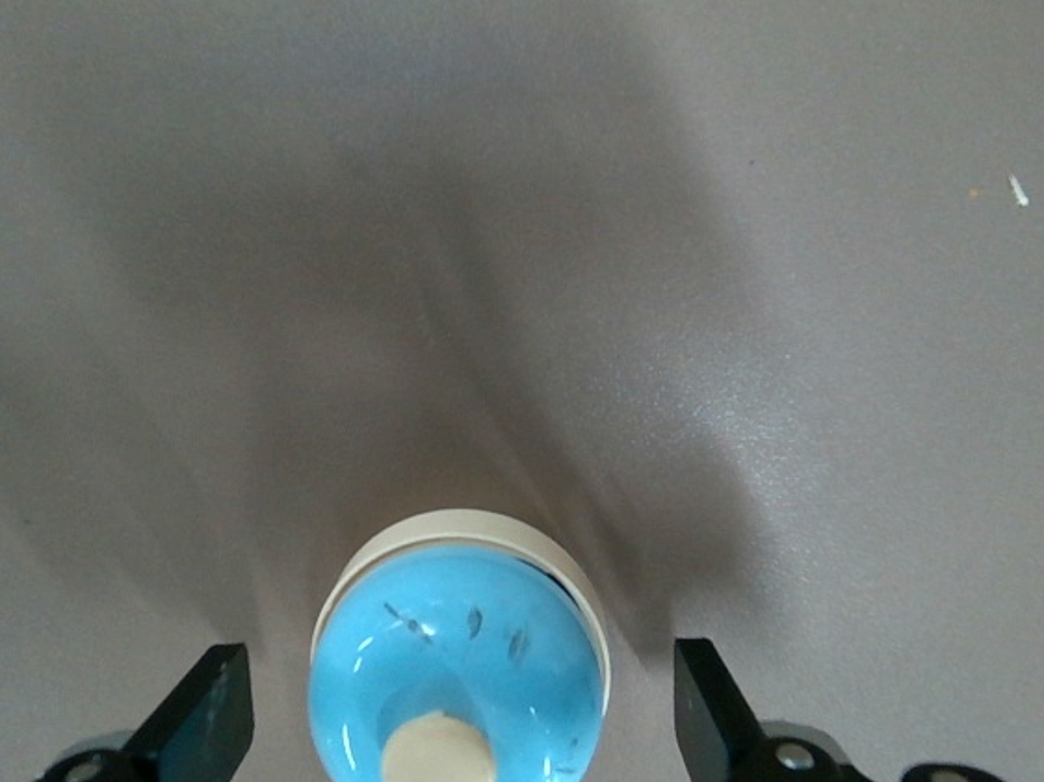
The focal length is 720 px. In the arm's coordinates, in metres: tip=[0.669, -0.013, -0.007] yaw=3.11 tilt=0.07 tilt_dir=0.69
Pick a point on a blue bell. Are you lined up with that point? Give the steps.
Blue bell: at (461, 682)
Going straight down, the gripper lands at: (462, 652)
Gap right in the picture ≈ 0.004 m
Gap up in the picture ≈ 0.017 m, after correcting for the viewing angle (in raw pixels, the point is below the landing spot)
Picture right, in the arm's axes = (cos(yaw), sin(yaw)) = (cos(3.11), sin(3.11)) = (-1.000, 0.032)
Picture up, in the arm's axes = (-sin(yaw), cos(yaw)) = (-0.032, -1.000)
Move = gap right * picture right + gap up * picture up = 0.004 * (-1.000, 0.032) + 0.017 * (-0.032, -1.000) = (-0.005, -0.017) m
New position = tip + move = (0.669, -0.013) + (-0.005, -0.017) = (0.664, -0.030) m
Distance to move = sqrt((-0.005)^2 + (-0.017)^2) = 0.018 m
Lined up (within 0.02 m)? 0.018 < 0.02, so yes
